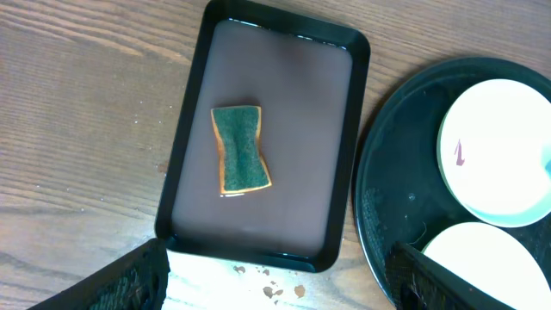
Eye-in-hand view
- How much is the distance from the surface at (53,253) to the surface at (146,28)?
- roughly 26.4 cm
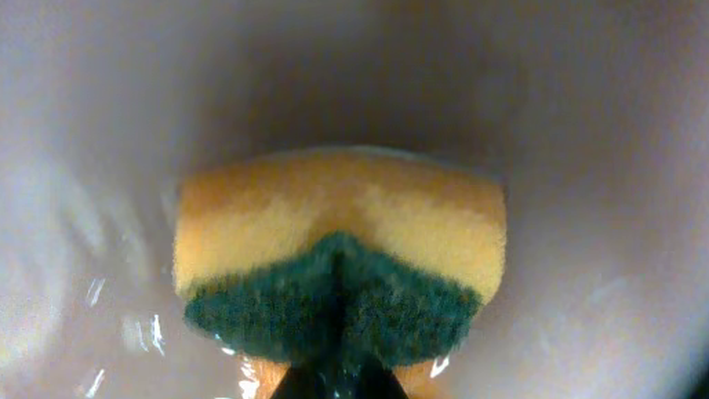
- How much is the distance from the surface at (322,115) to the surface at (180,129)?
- roughly 2.6 cm
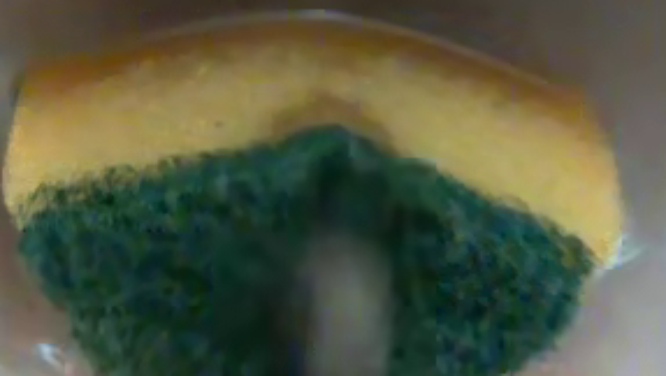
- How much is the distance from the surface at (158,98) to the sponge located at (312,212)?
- roughly 1.8 cm
